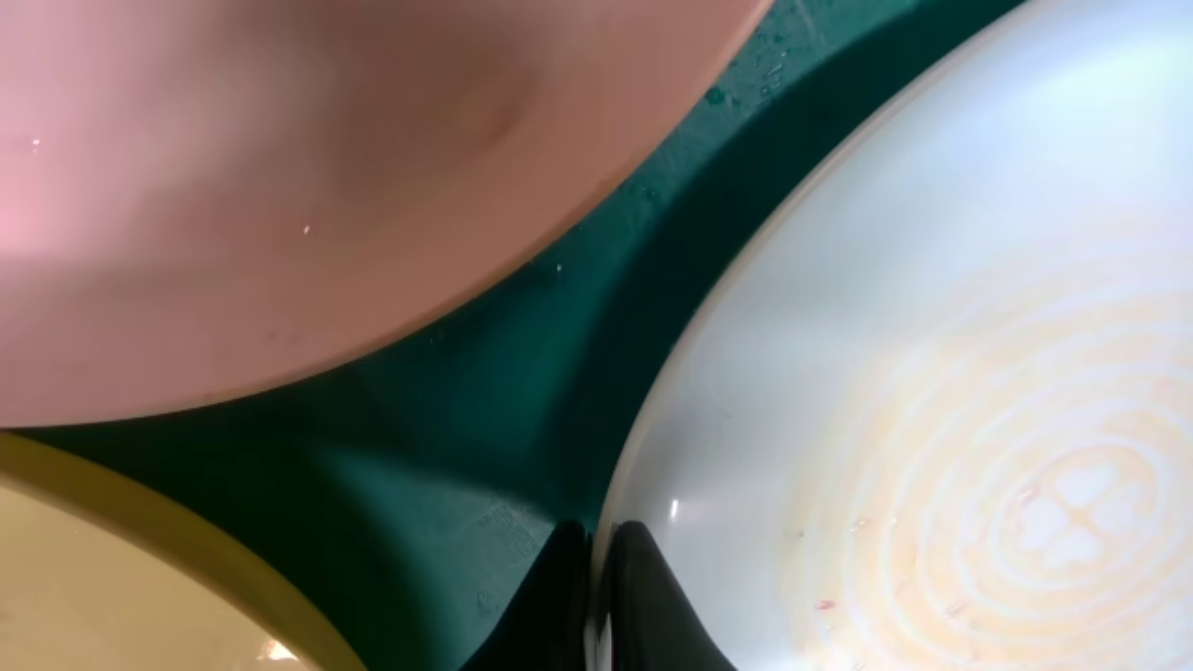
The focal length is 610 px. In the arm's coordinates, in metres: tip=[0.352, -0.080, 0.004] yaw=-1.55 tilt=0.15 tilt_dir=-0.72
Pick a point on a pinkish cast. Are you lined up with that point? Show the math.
Pinkish cast: pixel (336, 168)
Where the gripper would land: (589, 519)
Gap right in the picture ≈ -0.034 m
Gap up in the picture ≈ 0.058 m
Picture right, in the arm's axes = (cos(yaw), sin(yaw)) = (cos(-1.55), sin(-1.55)) = (0.021, -1.000)
Picture up, in the arm's axes = (-sin(yaw), cos(yaw)) = (1.000, 0.021)
Move = gap right × picture right + gap up × picture up = -0.034 × (0.021, -1.000) + 0.058 × (1.000, 0.021) = (0.057, 0.035) m
New position = tip + move = (0.352, -0.080) + (0.057, 0.035) = (0.409, -0.045) m
Length of the move = √(0.057² + 0.035²) = 0.067 m
Lined up (within 0.02 m)? 0.067 ≥ 0.02, so no
